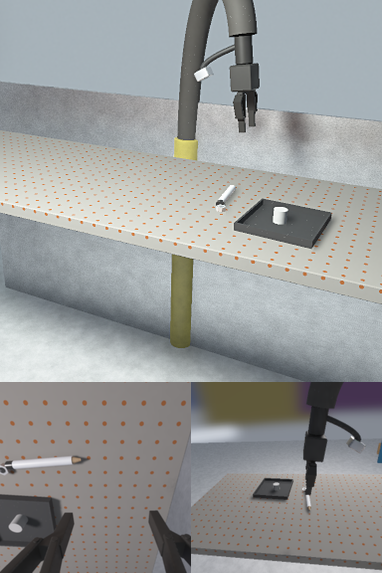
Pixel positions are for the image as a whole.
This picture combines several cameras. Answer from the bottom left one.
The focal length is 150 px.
In the wrist camera image, the vertical offset of the nut located at (1, 470) from the gripper's pointing line is 0.1 centimetres up.
Horizontally, the nut located at (1, 470) is offset from the gripper to the left.
Measured in the wrist cam image, the cylinder located at (18, 523)'s vertical distance from the end effector's aim line is 12.2 centimetres down.
Along the tool axis, the marker located at (42, 462) sits beyond the tool tip by 12.8 centimetres.
Moving straight along its axis, the tool tip reaches the level of the tray located at (8, 511) after 15.9 centimetres.
To center on the cylinder located at (18, 523), the arm must translate left.
Compared with the fingertips, the marker located at (42, 462) sits off to the side by 12.3 centimetres to the left.
